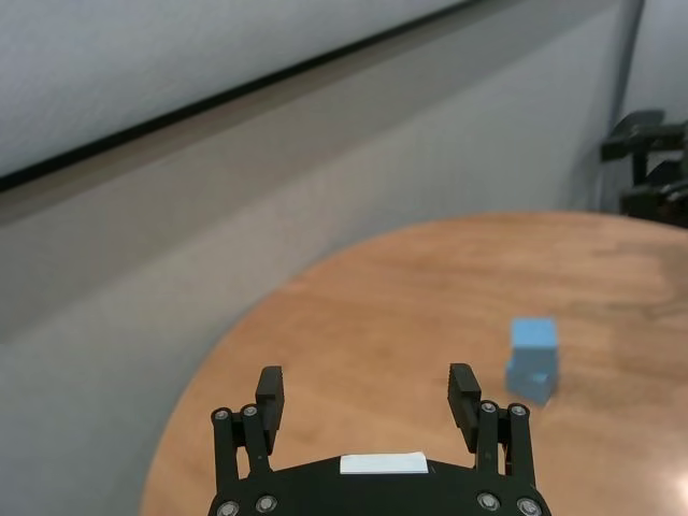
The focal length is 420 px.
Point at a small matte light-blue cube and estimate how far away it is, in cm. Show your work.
Location: (533, 335)
Endpoints: (534, 318), (534, 373)
Size in the image = 373 - 318 = 55 px
Physical size ~ 4.0 cm
Depth = focal length * physical size / size in the image = 420 * 4.0 / 55 = 30.5 cm
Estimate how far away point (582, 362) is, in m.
0.345
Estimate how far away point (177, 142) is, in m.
0.430
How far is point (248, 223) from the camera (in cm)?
50.9
